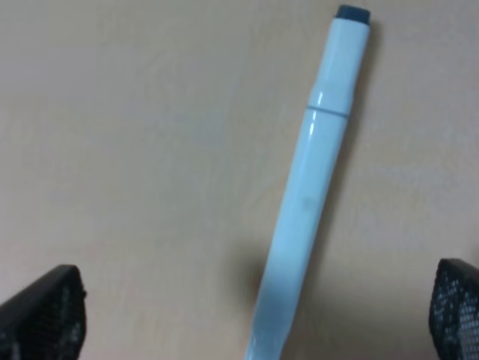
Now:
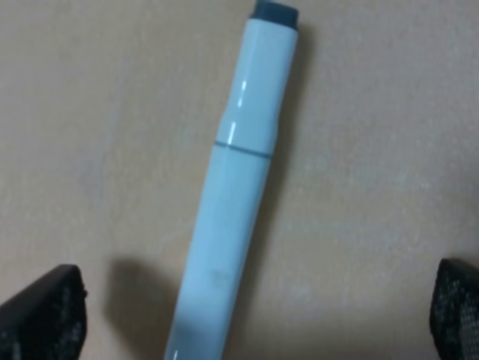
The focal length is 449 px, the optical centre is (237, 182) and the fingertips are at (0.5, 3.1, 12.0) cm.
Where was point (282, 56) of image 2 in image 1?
[358, 44]
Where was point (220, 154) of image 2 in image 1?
[310, 115]
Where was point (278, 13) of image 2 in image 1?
[355, 13]
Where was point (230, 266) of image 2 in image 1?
[316, 195]
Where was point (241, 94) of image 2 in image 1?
[327, 71]
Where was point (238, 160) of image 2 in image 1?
[323, 119]
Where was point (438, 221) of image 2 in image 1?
out of view
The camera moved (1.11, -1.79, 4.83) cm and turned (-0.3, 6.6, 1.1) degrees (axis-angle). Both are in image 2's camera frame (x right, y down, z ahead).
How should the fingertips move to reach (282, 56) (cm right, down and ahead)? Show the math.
In image 1: (358, 44)
Lens distortion: small, but the parallax is too slight for a reliable depth
Estimated depth: about 10.9 cm
Right of the camera = (x - centre x) * depth / focal length = (282 - 237) * 10.9 / 449 = 1.1 cm
Down from the camera = (y - centre y) * depth / focal length = (56 - 182) * 10.9 / 449 = -3.1 cm
From the fingertips = (right, down, depth) - fingertips = (1.1, -3.1, 10.9) - (0.5, 3.1, 12.0) = (0.6, -6.2, -1.1) cm
Between the fingers? no
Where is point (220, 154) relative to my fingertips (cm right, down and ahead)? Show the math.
In image 1: (310, 115)
Lens distortion: small
With the camera's turn undone = (310, 115) rotated by (0.3, -6.6, -1.1) degrees = (256, 113)
Parallax in y = 113 - 154 = -41 px
Pixels from centre = 113 - 182 = -69 px
Depth = (focal length * move down - pixels from centre * move ahead) / parallax = (449 * (-1.79) - (-69) * 4.83) / (-41) = (-803.71 - (-333.27)) / (-41) = -470.44 / (-41) = 11.5 cm
Right of the camera = (x - centre x) * depth / focal length = (220 - 237) * 11.5 / 449 = -0.4 cm
Down from the camera = (y - centre y) * depth / focal length = (154 - 182) * 11.5 / 449 = -0.7 cm
From the fingertips = (right, down, depth) - fingertips = (-0.4, -0.7, 11.5) - (0.5, 3.1, 12.0) = (-0.9, -3.8, -0.5) cm
Between the fingers? no
